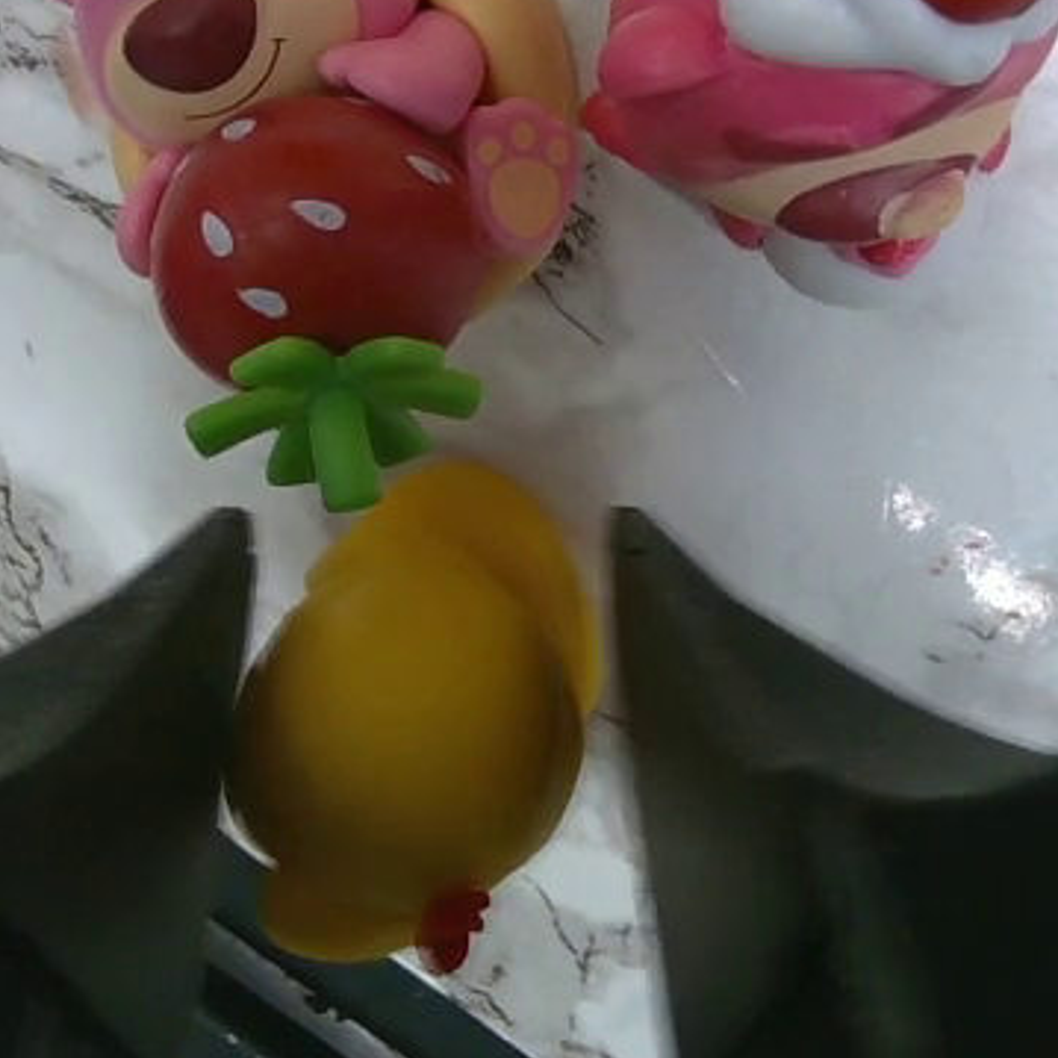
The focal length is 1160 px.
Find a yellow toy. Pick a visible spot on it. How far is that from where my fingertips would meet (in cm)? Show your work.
Where the fingertips would meet: at (428, 539), depth: about 14.9 cm
Yellow toy: at (419, 702), depth: about 11.7 cm
Ahead = object depth - fingertip depth = 11.7 - 14.9 = -3.2 cm
Right of the fingertips: about 0.0 cm
Down from the fingertips: about 1.2 cm
Straight-line distance = sqrt(ahead^2 + right^2 + down^2) = sqrt((-3.2)^2 + 0.0^2 + 1.2^2) = 3.4 cm
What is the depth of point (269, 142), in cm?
9.9
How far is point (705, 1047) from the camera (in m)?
0.084
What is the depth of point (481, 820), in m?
0.117
